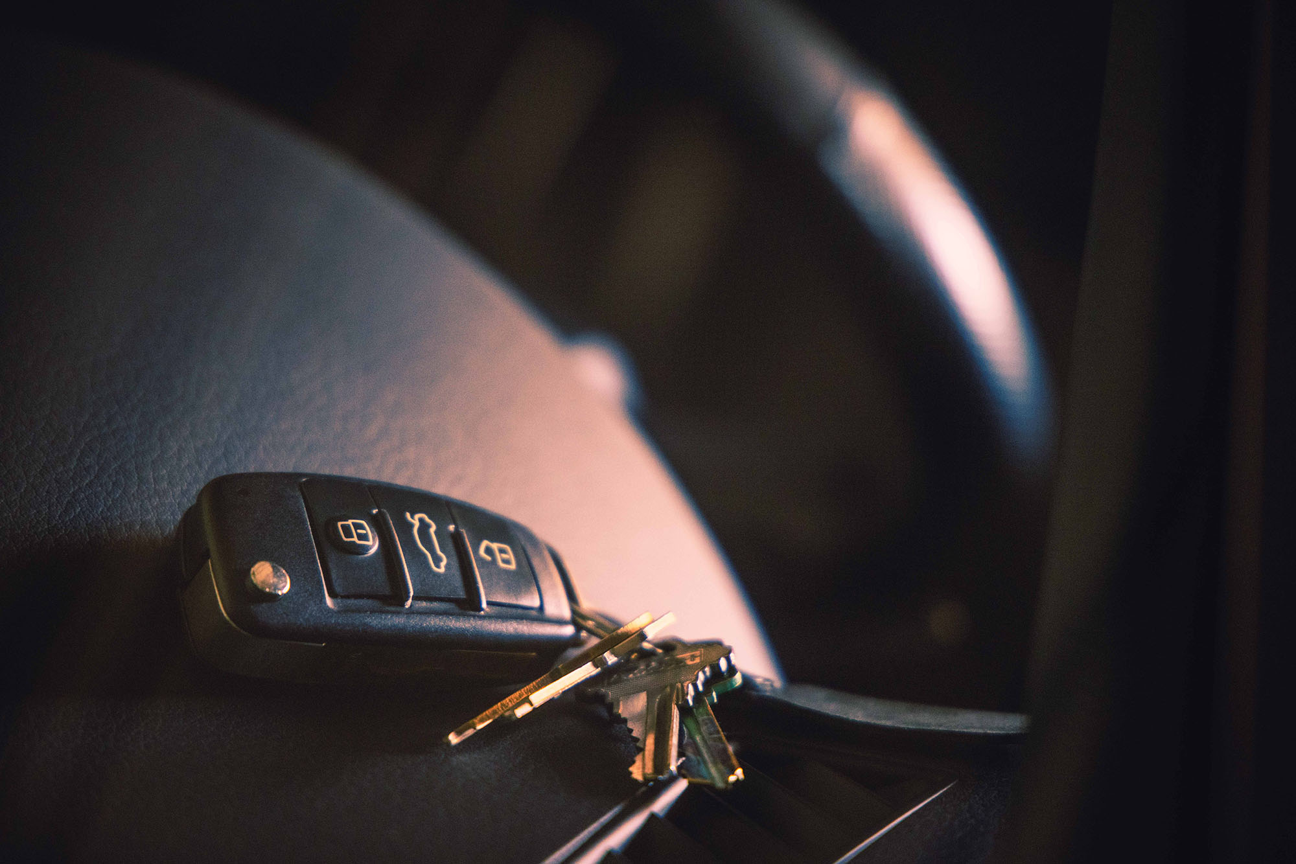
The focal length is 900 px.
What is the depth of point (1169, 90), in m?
0.115
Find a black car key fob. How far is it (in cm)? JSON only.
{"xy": [365, 583], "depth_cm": 15.9}
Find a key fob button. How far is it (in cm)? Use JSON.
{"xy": [352, 552], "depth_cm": 16.2}
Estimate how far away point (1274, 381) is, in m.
0.106
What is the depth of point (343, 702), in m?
0.162
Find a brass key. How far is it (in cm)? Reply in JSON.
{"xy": [567, 672], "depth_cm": 16.2}
